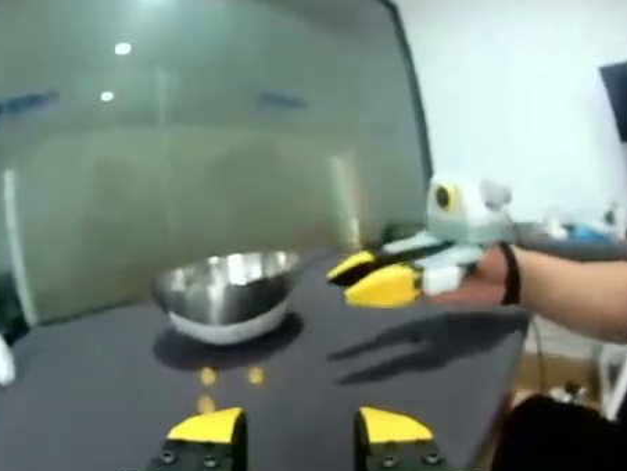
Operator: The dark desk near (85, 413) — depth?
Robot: It's 17.6 cm away.
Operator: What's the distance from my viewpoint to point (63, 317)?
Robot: Somewhere near 47.5 cm.
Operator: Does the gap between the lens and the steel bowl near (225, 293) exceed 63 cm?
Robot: Nope.
